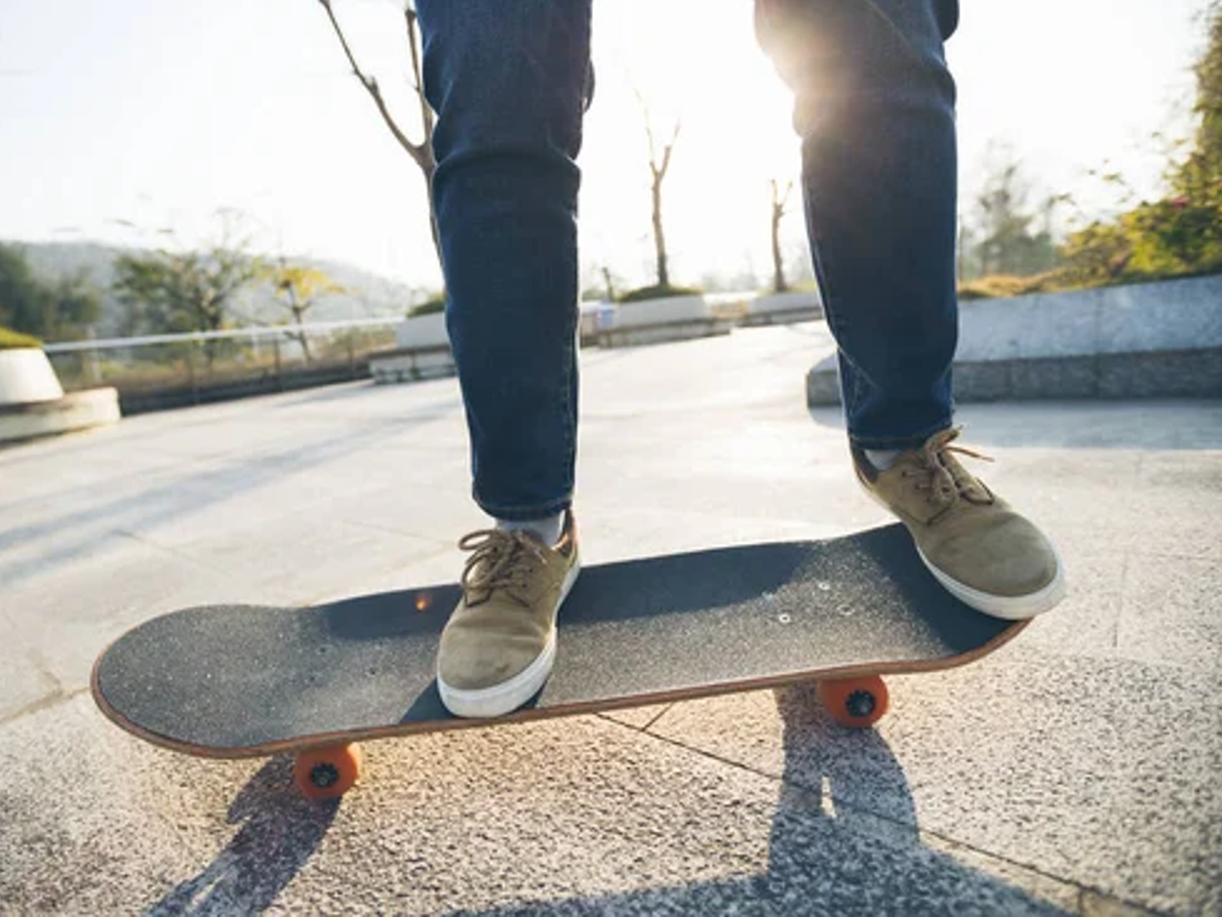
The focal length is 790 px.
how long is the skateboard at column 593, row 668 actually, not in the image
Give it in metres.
Tip to tip, the skateboard at column 593, row 668 measures about 0.792 metres.

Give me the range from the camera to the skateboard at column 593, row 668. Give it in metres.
The distance from the camera to the skateboard at column 593, row 668 is 0.653 metres.

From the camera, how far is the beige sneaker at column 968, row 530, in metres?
From the viewpoint of this photo, the beige sneaker at column 968, row 530 is 0.655 metres away.

